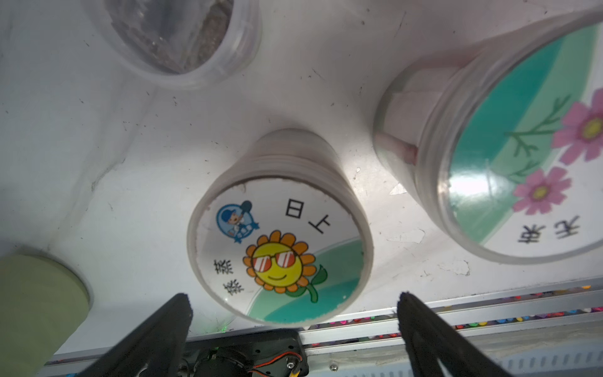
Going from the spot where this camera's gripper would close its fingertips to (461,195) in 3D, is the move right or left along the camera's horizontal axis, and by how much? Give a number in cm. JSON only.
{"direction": "right", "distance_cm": 6.0}

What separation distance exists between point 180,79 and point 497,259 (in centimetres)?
14.9

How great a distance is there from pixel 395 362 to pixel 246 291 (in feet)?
0.832

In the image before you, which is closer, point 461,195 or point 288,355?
point 461,195

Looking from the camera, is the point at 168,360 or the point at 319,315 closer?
the point at 168,360

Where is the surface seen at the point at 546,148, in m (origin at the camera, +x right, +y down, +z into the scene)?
(0.082, -0.011, 0.069)

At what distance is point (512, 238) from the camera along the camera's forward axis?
8.2 centimetres

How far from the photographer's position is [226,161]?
0.170 m

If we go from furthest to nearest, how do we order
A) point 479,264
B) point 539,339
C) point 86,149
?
point 539,339 → point 479,264 → point 86,149

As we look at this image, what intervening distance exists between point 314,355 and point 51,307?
0.895 feet

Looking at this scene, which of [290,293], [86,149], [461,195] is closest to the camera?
[461,195]

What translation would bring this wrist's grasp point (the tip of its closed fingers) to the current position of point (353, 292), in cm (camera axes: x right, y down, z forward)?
(2.6, -0.4, 0.3)

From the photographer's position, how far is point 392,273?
0.203 metres

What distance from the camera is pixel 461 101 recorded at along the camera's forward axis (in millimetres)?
69

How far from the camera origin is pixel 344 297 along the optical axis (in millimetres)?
100

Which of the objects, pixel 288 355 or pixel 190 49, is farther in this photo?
pixel 288 355

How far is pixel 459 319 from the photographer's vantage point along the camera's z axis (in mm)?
224

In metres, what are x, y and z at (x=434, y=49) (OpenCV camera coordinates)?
(0.087, -0.081, 0.134)

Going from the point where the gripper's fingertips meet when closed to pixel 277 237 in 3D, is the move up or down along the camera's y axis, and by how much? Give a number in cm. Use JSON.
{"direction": "up", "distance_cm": 3.0}

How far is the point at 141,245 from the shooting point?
0.206 metres

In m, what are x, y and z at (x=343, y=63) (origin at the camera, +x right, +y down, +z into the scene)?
(0.031, -0.075, 0.140)

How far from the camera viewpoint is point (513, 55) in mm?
62

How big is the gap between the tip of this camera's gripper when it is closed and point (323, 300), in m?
0.014

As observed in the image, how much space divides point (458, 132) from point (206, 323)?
0.287m

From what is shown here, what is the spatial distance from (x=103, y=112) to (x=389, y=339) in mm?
344

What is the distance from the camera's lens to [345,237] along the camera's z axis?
87 mm
